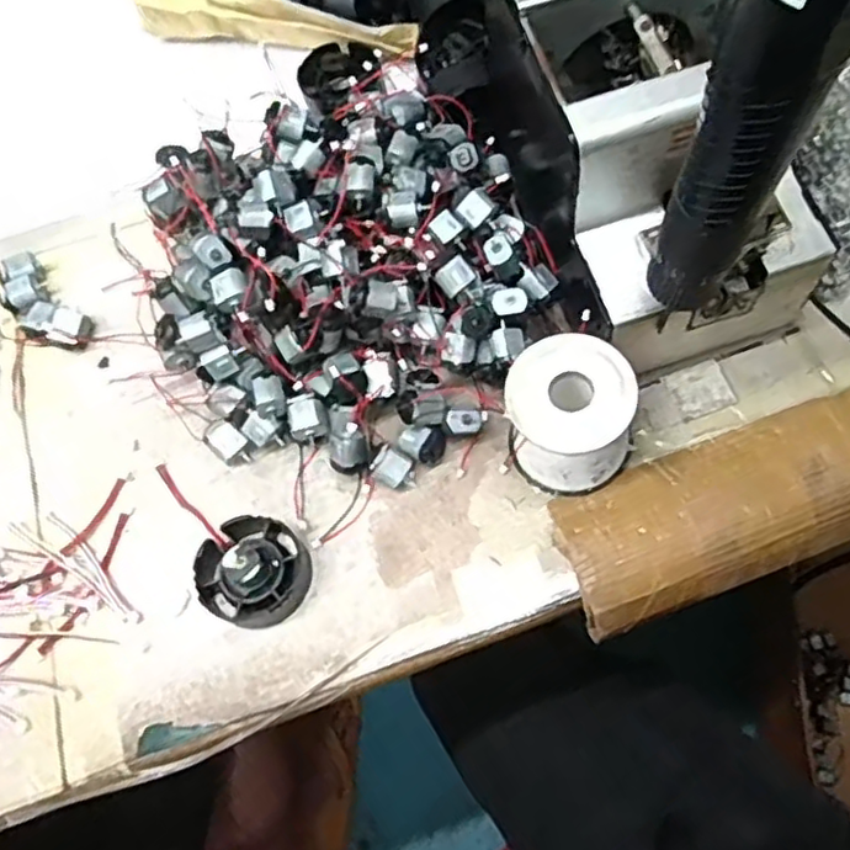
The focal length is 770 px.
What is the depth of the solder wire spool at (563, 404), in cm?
40.2
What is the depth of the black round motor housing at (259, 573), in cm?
39.5
